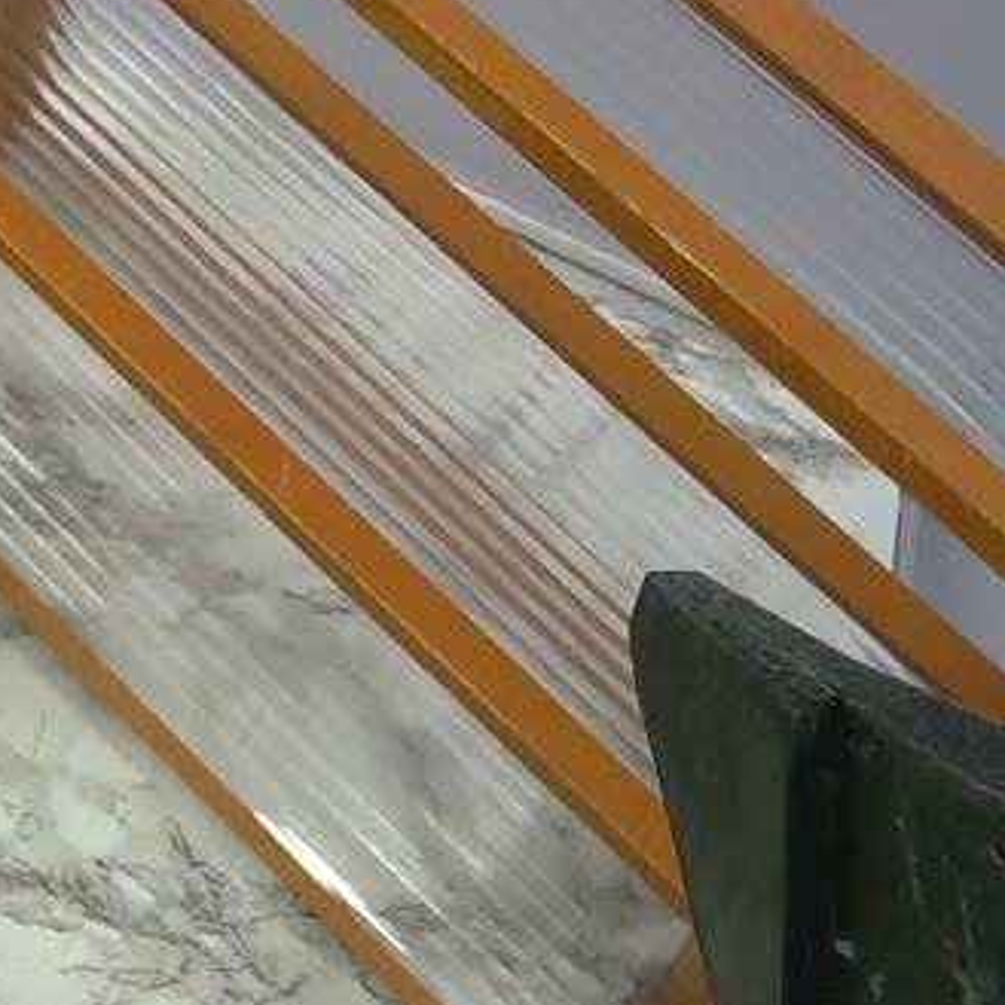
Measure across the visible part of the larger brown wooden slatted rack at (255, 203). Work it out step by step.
Physical size ≈ 32.7 cm
Edge pixels: (144, 733), (854, 43)
Apparent size = sqrt((854 - 144)^2 + (733 - 43)^2) = 990 px
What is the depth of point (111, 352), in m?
0.37
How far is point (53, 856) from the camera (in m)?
0.44
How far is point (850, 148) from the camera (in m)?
0.30
